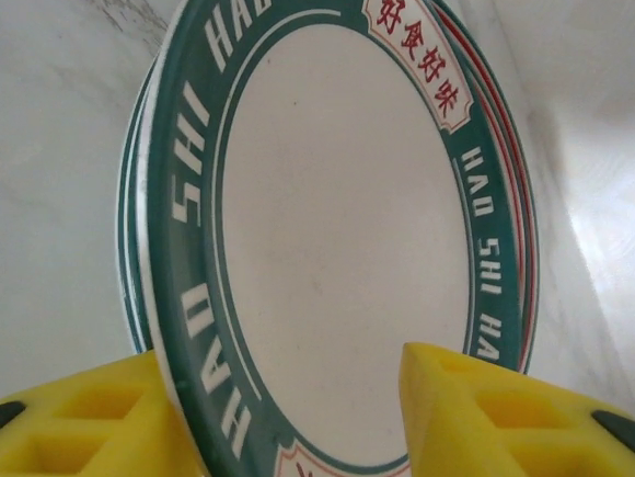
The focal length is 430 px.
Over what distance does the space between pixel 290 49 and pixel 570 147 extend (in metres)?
0.260

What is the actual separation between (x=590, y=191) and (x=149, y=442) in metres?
0.344

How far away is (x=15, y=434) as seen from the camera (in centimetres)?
5.7

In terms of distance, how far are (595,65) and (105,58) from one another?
11.12 inches

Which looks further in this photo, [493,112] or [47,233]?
[493,112]

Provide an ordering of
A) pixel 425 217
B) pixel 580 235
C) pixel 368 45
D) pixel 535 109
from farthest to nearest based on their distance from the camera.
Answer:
pixel 580 235 > pixel 535 109 > pixel 425 217 > pixel 368 45

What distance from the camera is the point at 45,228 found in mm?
104

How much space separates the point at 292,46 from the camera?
12.4 cm

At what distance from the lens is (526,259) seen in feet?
0.668

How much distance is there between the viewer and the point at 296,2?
4.69 inches

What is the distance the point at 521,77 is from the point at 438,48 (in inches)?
6.32

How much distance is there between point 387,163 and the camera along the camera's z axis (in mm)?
167

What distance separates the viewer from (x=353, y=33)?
5.69 inches

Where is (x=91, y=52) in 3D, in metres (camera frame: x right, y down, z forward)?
(-0.062, -0.051, 0.114)

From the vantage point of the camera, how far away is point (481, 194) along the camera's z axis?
197 millimetres

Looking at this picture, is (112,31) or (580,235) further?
(580,235)

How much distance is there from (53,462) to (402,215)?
0.457 feet

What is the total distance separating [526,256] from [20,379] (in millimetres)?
200

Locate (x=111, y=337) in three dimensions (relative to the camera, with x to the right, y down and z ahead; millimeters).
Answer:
(-55, 26, 113)

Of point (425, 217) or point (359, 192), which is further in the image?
point (425, 217)

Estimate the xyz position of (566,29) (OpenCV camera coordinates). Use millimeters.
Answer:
(154, -129, 264)

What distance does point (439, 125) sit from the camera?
0.611ft

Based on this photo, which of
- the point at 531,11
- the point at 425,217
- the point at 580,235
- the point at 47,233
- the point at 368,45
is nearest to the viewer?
the point at 47,233
